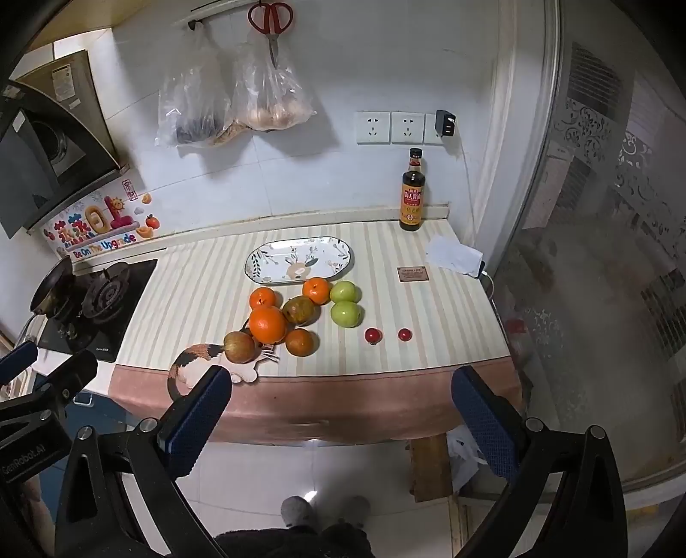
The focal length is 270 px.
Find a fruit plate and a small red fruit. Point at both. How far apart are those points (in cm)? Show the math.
Fruit plate: pixel (279, 262), depth ≈ 71.8 cm
Small red fruit: pixel (372, 336), depth ≈ 54.1 cm
Offset across the image ≈ 29.0 cm
Depth offset = 71.8 - 54.1 = 17.7 cm
Distance = √(offset across the image² + depth offset²) = √(29.0² + 17.7²) = 34.0 cm
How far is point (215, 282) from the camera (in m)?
0.701
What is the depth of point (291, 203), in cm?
77.5
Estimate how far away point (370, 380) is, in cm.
49.8
